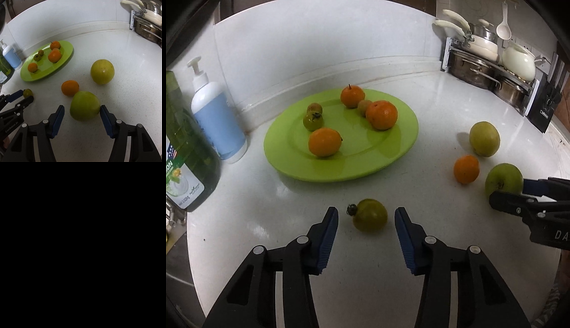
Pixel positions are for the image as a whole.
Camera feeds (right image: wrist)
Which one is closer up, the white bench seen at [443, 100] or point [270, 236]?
point [270, 236]

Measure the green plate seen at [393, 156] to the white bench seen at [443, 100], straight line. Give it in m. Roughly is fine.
around 0.25 m

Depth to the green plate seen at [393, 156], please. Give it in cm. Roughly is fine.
around 16 cm

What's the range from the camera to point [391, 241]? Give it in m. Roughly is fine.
around 0.12 m

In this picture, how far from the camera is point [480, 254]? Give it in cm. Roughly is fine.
around 6 cm

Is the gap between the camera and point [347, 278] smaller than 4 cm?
no

